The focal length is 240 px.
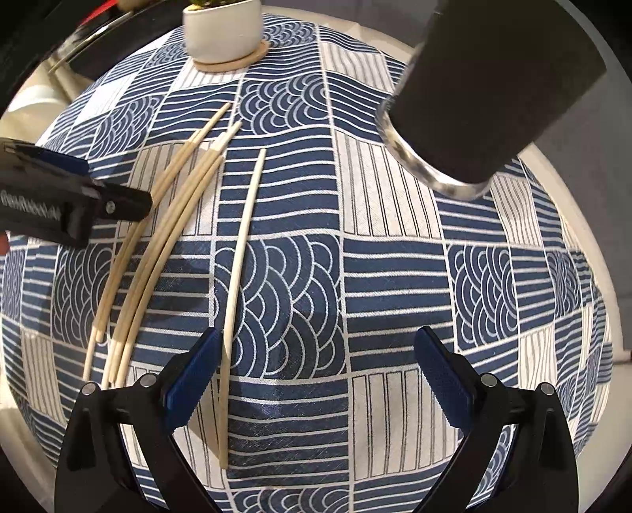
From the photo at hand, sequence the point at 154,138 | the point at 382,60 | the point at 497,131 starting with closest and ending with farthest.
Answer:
the point at 497,131, the point at 154,138, the point at 382,60

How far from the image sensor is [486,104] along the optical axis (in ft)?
0.279

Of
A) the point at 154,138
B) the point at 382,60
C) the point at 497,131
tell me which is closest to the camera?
the point at 497,131

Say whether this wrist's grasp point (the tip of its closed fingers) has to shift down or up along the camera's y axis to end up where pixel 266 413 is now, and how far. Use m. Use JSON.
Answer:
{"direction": "down", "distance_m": 0.044}

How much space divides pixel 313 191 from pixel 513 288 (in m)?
0.173

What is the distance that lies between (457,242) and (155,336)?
0.657 ft

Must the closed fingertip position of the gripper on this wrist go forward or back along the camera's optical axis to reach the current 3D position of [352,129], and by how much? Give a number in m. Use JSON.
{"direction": "forward", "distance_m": 0.030}

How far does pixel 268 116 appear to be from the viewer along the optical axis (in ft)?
0.505

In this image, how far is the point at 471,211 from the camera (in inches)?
6.19

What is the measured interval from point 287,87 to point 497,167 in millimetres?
174

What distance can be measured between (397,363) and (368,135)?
0.157 m

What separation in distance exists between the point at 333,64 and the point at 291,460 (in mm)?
311

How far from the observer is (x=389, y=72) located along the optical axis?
188 mm

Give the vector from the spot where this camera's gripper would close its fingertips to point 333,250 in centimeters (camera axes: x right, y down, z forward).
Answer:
(0.9, -4.3, 0.6)

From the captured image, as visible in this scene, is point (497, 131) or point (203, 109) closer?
point (497, 131)

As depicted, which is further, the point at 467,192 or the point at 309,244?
the point at 467,192

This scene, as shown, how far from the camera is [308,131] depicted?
0.152 meters

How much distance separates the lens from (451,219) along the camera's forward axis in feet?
0.499

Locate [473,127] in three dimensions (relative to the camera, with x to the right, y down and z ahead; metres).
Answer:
(0.092, -0.079, 0.104)

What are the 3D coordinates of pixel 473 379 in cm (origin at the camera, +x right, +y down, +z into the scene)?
(5.7, 4.2, 6.6)

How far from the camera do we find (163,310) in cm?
11.5

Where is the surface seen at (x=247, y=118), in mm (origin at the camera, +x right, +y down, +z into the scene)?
(-50, -106, 152)

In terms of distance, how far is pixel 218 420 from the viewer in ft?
0.340

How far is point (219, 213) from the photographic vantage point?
13.2 centimetres

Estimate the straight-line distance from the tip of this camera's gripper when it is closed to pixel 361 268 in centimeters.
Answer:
4.2

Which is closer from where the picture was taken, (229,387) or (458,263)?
(229,387)

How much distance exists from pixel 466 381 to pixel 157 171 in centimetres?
20.6
